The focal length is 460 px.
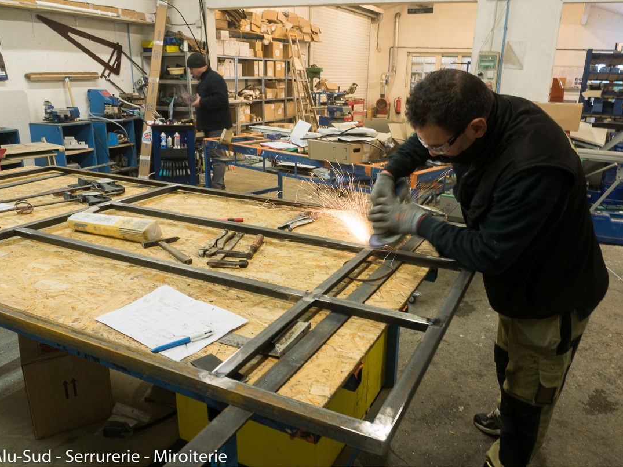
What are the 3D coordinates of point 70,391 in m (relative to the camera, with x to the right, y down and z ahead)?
(-1.24, 0.82, 2.35)

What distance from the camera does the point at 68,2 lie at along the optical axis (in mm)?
6451

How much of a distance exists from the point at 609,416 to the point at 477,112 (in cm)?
220

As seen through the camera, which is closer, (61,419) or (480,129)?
(480,129)

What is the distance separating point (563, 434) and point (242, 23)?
854 cm

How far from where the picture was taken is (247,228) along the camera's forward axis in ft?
7.23

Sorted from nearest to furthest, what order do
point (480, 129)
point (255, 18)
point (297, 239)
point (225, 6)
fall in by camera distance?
1. point (480, 129)
2. point (297, 239)
3. point (225, 6)
4. point (255, 18)

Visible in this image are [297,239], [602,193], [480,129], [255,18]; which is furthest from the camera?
[255,18]

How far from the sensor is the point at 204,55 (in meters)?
7.80

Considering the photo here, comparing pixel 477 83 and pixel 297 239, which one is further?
pixel 297 239

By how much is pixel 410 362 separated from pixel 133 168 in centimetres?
712

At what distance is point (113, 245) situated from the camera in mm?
2063

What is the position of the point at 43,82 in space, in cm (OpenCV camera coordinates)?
(-401, -226, 680)

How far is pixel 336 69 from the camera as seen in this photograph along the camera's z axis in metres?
13.2

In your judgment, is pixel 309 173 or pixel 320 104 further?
pixel 320 104

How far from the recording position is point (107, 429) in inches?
92.5

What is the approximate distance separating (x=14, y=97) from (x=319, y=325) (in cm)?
670

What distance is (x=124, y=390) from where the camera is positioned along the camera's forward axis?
2.74m

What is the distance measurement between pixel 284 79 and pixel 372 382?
9.38 m

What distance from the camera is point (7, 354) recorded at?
3.04 m

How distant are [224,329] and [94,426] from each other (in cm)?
157

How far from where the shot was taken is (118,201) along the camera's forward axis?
103 inches

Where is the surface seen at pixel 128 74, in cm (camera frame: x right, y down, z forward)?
(-325, -282, 807)
